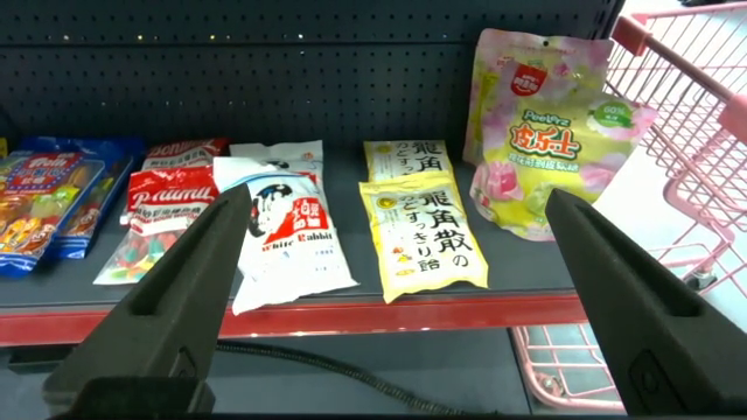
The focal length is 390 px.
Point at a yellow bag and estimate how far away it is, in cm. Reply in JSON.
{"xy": [428, 252], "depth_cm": 43.4}
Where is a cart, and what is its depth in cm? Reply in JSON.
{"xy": [678, 63], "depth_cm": 38.7}
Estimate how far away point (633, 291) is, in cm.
8.5
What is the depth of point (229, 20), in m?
0.462
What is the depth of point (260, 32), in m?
0.472
